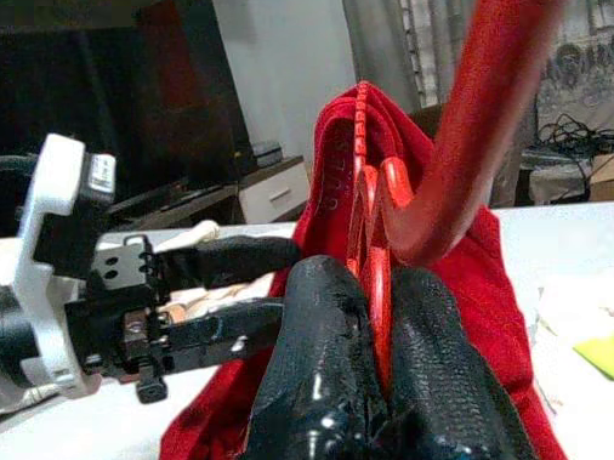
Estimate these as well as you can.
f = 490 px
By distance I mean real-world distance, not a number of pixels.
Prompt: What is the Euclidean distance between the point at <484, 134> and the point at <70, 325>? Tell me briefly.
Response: That's roughly 21.7 cm.

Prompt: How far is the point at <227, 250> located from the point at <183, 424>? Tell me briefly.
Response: Close to 9.5 cm.

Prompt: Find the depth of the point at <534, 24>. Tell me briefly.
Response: Roughly 6.1 cm from the viewpoint.

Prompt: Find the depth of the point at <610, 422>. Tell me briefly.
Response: Roughly 29.2 cm.

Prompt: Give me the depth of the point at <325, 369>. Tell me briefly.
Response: Roughly 6.0 cm.

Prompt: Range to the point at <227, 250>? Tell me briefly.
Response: Roughly 27.7 cm.

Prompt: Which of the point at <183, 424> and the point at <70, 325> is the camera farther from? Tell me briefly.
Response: the point at <183, 424>

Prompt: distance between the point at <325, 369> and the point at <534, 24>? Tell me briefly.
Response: ~5.0 cm

